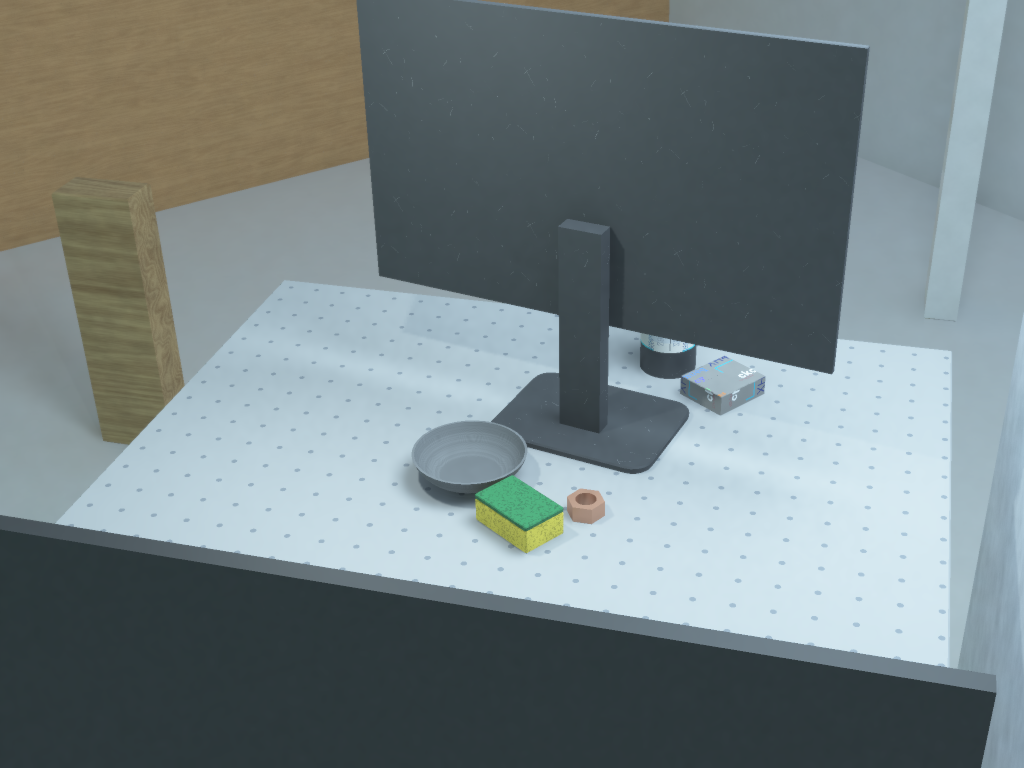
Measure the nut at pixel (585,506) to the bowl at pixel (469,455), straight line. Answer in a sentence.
Taking depth into account, the nut at pixel (585,506) and the bowl at pixel (469,455) are 0.6 feet apart.
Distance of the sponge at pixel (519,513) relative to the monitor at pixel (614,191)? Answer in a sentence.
A straight line from the monitor at pixel (614,191) to the sponge at pixel (519,513) would be 1.3 feet long.
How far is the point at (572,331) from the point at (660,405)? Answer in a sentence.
Measured point to point, the point at (572,331) and the point at (660,405) are 0.6 feet apart.
